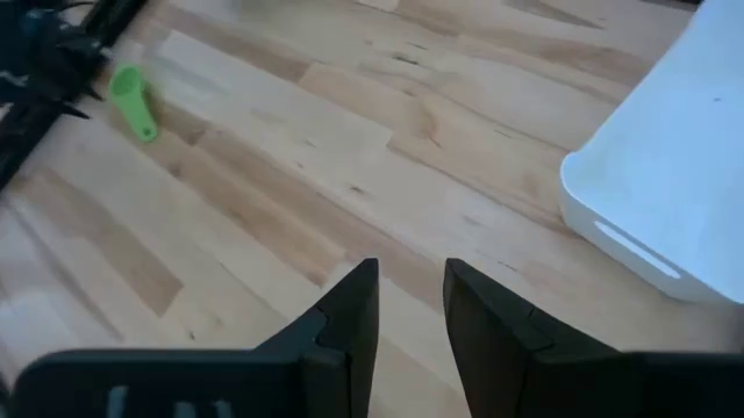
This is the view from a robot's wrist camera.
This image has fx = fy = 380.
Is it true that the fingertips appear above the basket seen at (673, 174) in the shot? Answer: no
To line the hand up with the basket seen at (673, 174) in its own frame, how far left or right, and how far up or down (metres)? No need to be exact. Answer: right: 0.23 m, then down: 0.02 m
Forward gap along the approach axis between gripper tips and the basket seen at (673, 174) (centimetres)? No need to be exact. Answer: roughly 20 cm
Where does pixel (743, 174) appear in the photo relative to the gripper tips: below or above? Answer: above
